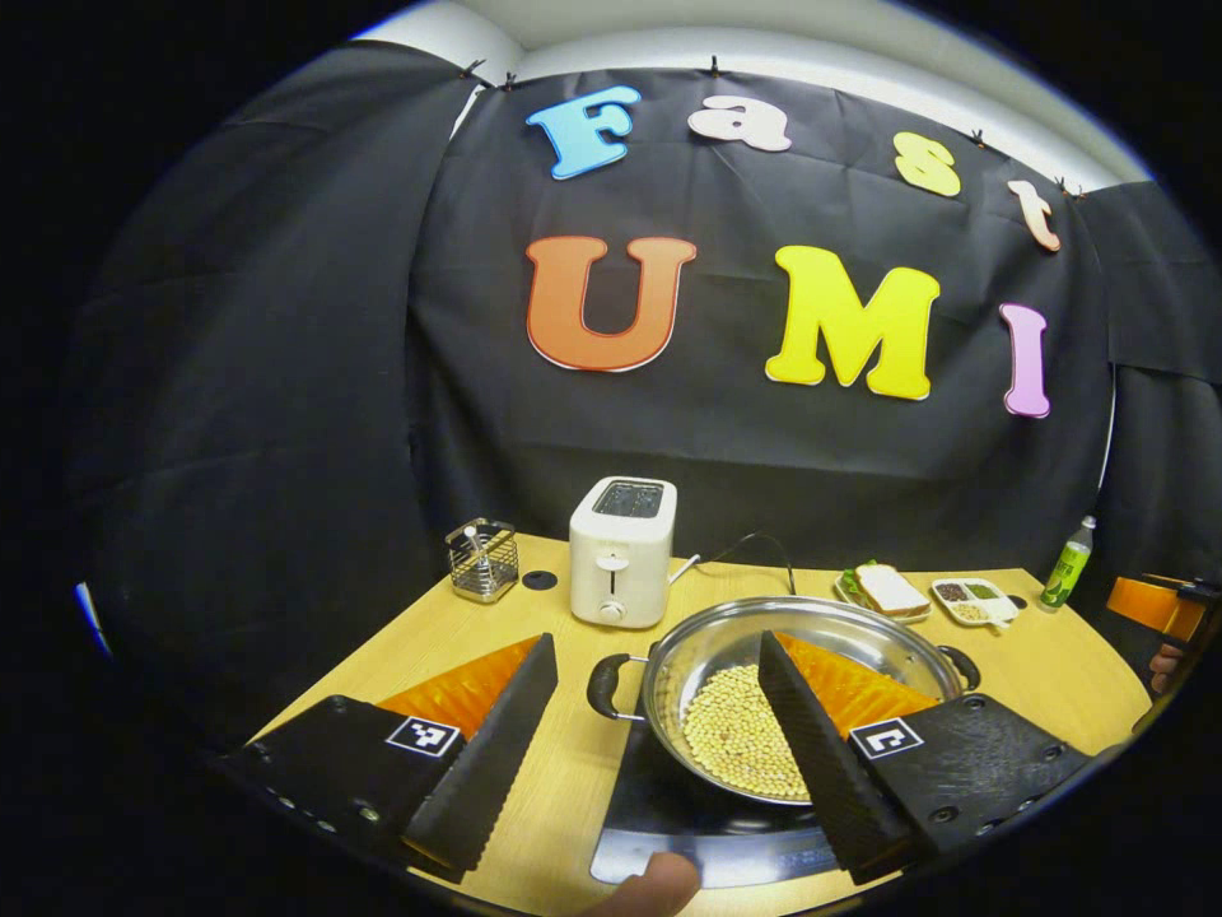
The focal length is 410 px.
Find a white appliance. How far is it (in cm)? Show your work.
Position in the image: (625, 511)
Endpoints: (571, 547), (669, 556)
Size in pixels = sqrt((669 - 571)^2 + (556 - 547)^2) = 98 px
Real size ≈ 11.5 cm
Distance = focal length * real size / size in pixels = 410 * 11.5 / 98 = 48.1 cm
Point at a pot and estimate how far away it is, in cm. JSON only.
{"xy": [709, 645], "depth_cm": 34.3}
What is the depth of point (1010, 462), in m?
0.66
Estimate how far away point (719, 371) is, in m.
0.70
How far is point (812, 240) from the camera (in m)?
0.62
